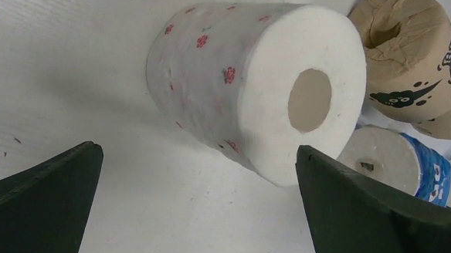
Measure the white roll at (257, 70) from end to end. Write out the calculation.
True size ≈ 15.2 cm
Edges: (169, 21), (354, 125)
Size in the image = √((354 − 169)² + (125 − 21)²) = 212 px
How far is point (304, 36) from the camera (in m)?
0.179
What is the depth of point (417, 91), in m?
0.323
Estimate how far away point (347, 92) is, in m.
0.214
